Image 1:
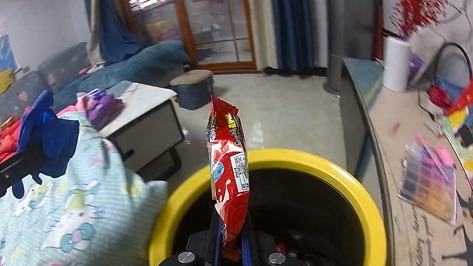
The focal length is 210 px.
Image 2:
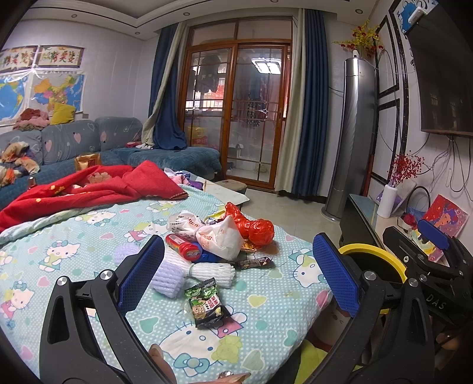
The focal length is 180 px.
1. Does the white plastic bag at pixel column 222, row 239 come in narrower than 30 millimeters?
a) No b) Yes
a
